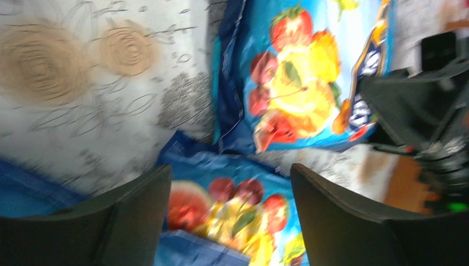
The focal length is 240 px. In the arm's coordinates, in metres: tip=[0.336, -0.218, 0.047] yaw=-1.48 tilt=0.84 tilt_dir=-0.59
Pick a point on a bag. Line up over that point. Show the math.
Bag: at (232, 205)
Spot straight below the gripper: (215, 156)
Error right in the picture ≈ 0.006 m
Error up in the picture ≈ -0.035 m
Picture right, in the arm's axes = (cos(yaw), sin(yaw)) = (cos(-1.48), sin(-1.48)) = (0.091, -0.996)
Picture up, in the arm's axes = (-sin(yaw), cos(yaw)) = (0.996, 0.091)
Move = error right × picture right + error up × picture up = 0.006 × (0.091, -0.996) + (-0.035) × (0.996, 0.091) = (-0.034, -0.009) m
New position = tip + move = (0.336, -0.218) + (-0.034, -0.009) = (0.302, -0.227) m
Length of the move = √((-0.034)² + (-0.009)²) = 0.035 m
Lined up before moving (within 0.02 m)? 0.035 ≥ 0.02, so no
